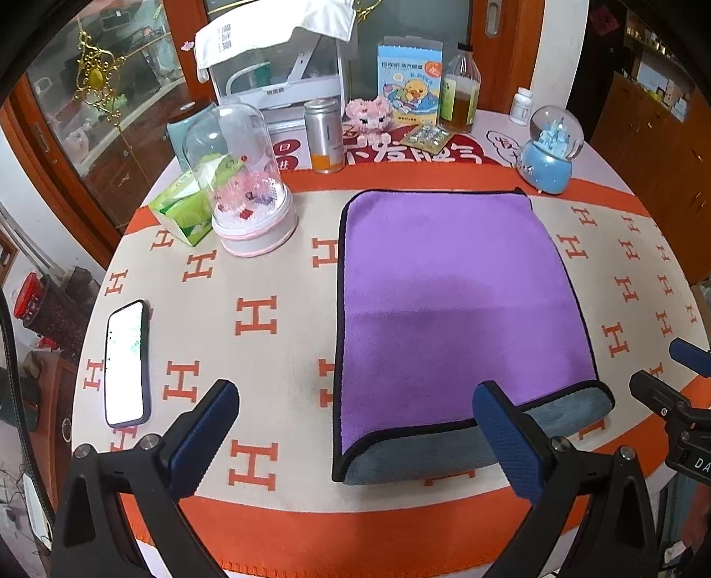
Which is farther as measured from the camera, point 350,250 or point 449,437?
point 350,250

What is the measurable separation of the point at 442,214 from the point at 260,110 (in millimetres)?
399

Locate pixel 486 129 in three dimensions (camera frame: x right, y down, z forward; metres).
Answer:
(0.295, -0.365, 0.510)

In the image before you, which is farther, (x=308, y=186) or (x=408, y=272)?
(x=308, y=186)

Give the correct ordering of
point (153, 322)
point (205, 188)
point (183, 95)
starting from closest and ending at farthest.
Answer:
point (205, 188) → point (153, 322) → point (183, 95)

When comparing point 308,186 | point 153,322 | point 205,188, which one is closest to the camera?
point 205,188

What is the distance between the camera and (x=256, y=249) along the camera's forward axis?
1.029 ft

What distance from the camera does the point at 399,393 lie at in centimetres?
22.9

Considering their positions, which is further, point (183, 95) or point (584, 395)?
point (183, 95)

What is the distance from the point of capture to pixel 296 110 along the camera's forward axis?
0.467m

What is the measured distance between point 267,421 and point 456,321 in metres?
0.202

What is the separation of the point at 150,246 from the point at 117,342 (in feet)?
0.544

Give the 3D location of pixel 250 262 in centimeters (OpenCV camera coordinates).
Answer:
(-12.5, -3.3, 31.9)

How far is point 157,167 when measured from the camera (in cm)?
74.8

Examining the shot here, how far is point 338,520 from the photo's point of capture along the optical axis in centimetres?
17.3

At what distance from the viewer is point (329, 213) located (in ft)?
1.167

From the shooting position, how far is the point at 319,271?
1.005 ft

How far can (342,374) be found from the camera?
9.46 inches

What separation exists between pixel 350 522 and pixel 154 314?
31.8 cm

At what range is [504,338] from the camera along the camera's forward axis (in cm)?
25.0

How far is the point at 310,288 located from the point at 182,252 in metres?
0.206

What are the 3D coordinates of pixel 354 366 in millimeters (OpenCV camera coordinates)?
(-1, 69, 244)

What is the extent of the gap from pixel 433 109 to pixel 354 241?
0.374 metres
